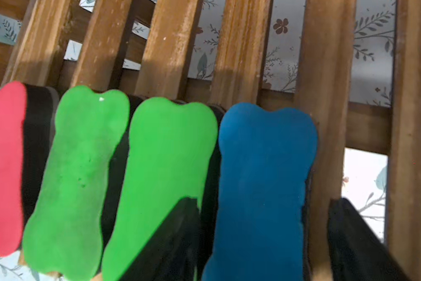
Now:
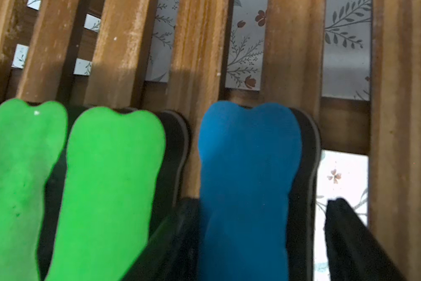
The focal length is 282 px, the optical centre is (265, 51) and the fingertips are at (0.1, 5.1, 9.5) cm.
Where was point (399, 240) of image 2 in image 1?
[413, 227]
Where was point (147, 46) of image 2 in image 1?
[191, 47]
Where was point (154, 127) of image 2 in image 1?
[208, 117]
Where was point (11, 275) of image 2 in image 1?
[77, 237]
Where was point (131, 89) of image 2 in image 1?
[178, 84]
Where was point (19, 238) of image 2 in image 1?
[84, 206]
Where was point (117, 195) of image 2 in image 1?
[175, 173]
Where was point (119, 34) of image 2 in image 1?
[168, 34]
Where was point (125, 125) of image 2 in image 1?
[182, 114]
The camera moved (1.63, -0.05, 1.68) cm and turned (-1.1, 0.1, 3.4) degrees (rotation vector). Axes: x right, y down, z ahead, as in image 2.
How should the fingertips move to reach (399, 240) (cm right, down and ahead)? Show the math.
Match in image 1: (413, 227)
Lens distortion: small
With the camera's turn undone = (413, 227) rotated by (1.1, -0.1, -3.4) degrees = (421, 210)
Shift in y = 210 - 240 = -30 px
Pixels from centre = 210 - 51 = 159 px
Depth = (focal length · move down - pixels from centre · move ahead) / shift = (282 · (-0.05) - 159 · 1.68) / (-30) = (-14.1 - 267.12) / (-30) = -281.22 / (-30) = 9.4 cm
Right of the camera ≈ 4.5 cm
Down from the camera ≈ 5.9 cm
Offset = (right, down, depth) - fingertips = (4.5, 5.9, 9.4) - (0.1, 5.1, 9.5) = (4.4, 0.8, -0.1) cm
Would closing now pinch that exact spot? maybe
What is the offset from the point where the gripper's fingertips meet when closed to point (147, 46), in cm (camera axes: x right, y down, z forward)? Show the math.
Match in image 1: (191, 47)
Lens distortion: small
With the camera's turn undone = (191, 47) rotated by (1.1, -0.1, -3.4) degrees = (190, 46)
Shift in x = 190 - 147 = 43 px
Pixels from centre = 190 - 265 = -75 px
Depth = (focal length · move right - pixels from centre · move ahead) / shift = (282 · 1.63 - (-75) · 1.68) / 43 = (459.66 - (-126)) / 43 = 585.66 / 43 = 13.6 cm
Right of the camera = (x - centre x) · depth / focal length = (147 - 265) · 13.6 / 282 = -5.7 cm
Down from the camera = (y - centre y) · depth / focal length = (46 - 51) · 13.6 / 282 = -0.2 cm
Offset = (right, down, depth) - fingertips = (-5.7, -0.2, 13.6) - (0.1, 5.1, 9.5) = (-5.8, -5.3, 4.1) cm
Would closing now pinch that exact spot? no
